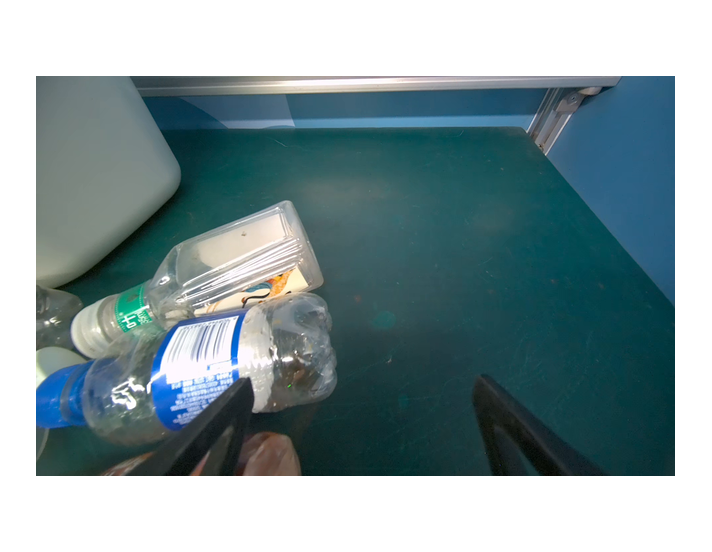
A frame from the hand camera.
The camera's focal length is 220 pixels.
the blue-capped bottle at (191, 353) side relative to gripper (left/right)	left
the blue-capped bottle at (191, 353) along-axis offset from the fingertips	2.1 centimeters
